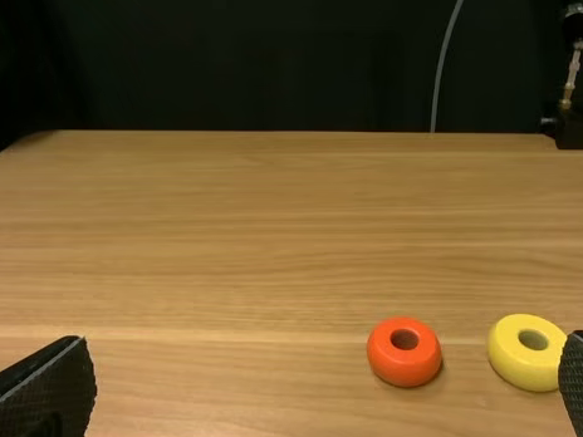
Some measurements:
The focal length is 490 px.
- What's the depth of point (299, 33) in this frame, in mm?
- 630 millimetres.
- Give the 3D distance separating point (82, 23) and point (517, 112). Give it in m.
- 0.600 metres.
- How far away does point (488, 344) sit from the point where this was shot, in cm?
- 29.4 centimetres.
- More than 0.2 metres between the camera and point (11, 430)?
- No.
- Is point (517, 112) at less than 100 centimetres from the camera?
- Yes.
